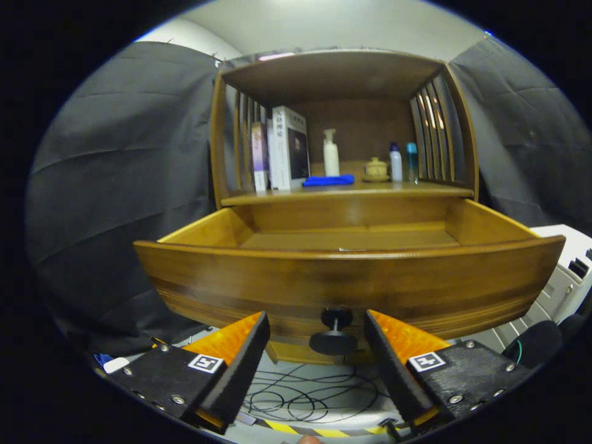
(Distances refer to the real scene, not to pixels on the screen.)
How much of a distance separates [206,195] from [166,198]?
233mm

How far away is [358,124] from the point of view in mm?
608

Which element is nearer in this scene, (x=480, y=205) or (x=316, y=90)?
(x=480, y=205)

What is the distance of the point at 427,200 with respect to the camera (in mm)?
381

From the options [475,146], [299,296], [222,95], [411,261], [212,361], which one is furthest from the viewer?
[222,95]

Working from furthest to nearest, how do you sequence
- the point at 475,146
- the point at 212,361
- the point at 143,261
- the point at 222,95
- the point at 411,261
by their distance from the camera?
the point at 222,95
the point at 475,146
the point at 143,261
the point at 411,261
the point at 212,361

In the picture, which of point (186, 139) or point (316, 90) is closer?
point (316, 90)

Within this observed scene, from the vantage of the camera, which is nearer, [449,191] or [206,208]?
[449,191]

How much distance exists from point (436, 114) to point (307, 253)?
55.3 centimetres

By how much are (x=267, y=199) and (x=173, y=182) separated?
2.449ft

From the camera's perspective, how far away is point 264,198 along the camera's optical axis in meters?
0.394

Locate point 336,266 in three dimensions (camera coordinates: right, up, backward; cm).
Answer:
(2.9, -3.6, -13.9)

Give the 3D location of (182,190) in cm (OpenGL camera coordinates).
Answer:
(-57.6, 18.7, -89.4)

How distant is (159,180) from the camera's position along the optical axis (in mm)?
795

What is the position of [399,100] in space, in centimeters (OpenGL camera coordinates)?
(35.9, 51.6, -53.3)

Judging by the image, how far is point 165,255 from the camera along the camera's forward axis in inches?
7.58

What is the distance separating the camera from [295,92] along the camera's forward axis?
20.80 inches

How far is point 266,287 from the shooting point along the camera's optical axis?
0.166 meters

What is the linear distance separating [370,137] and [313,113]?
228 mm

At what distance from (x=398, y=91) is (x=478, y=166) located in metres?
0.420

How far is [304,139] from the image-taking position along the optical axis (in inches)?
23.75

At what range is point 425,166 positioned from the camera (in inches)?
20.67

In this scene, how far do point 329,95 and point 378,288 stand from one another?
69.9cm
